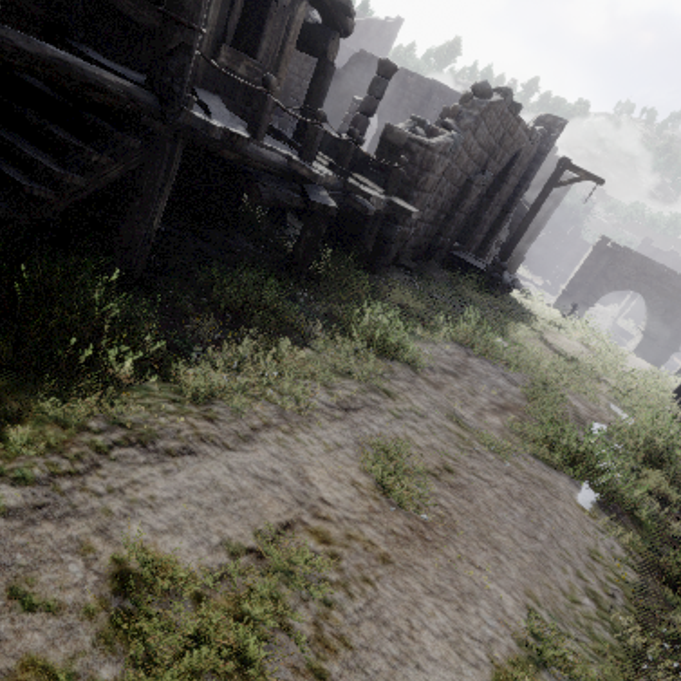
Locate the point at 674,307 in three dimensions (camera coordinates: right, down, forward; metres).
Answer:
(20.00, -1.57, 38.81)

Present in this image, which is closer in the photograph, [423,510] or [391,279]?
[423,510]

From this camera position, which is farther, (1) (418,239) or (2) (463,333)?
(1) (418,239)

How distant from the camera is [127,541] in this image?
3189mm

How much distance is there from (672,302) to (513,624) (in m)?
39.3

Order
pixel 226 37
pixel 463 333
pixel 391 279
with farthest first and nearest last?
pixel 391 279, pixel 463 333, pixel 226 37

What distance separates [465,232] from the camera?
25284mm

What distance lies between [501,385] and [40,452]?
336 inches

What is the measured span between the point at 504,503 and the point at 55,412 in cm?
470

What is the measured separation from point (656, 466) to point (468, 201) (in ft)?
38.0

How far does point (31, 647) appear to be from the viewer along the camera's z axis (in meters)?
2.41

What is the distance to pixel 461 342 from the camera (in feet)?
39.5

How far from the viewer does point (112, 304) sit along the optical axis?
16.0 feet

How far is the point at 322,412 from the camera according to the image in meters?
6.25

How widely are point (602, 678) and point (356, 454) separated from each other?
2752 millimetres

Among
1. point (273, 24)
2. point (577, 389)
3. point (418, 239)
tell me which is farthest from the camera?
point (418, 239)

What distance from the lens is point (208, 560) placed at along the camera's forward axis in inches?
136

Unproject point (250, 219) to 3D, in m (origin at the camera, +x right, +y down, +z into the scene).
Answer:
(-1.98, -2.48, 12.56)

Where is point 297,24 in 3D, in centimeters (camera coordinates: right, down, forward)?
(-88, -556, 1128)

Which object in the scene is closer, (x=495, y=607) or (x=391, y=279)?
(x=495, y=607)

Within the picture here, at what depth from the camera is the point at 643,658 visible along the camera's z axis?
519 cm

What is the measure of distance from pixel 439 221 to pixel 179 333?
14.1m

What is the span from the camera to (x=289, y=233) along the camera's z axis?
1431 cm
